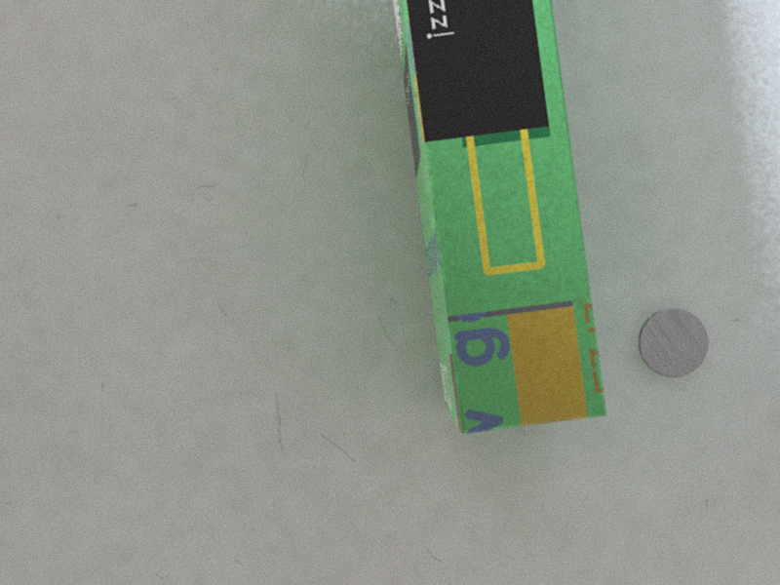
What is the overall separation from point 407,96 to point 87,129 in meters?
0.107

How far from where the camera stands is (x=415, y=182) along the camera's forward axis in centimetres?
35.3

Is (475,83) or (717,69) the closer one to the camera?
(475,83)

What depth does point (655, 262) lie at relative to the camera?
0.353 metres

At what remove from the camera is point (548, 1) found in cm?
27.1

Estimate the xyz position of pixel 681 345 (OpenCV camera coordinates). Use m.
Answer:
(0.095, 0.017, 0.350)

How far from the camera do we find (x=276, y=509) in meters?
0.351

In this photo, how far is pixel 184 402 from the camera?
35.2 centimetres

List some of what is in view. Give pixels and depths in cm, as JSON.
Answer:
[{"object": "coin", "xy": [673, 342], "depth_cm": 35.0}]

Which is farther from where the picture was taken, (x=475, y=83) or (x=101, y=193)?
(x=101, y=193)

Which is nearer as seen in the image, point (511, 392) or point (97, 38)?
point (511, 392)

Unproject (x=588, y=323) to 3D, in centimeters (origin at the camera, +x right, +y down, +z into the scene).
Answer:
(5.0, 0.8, 26.9)

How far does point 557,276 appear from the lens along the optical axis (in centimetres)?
26.9

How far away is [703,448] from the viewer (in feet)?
1.152

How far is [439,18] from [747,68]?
0.135 metres

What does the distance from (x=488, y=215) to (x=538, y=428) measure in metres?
0.106

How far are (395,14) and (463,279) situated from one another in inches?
4.77

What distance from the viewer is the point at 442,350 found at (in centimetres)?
32.3
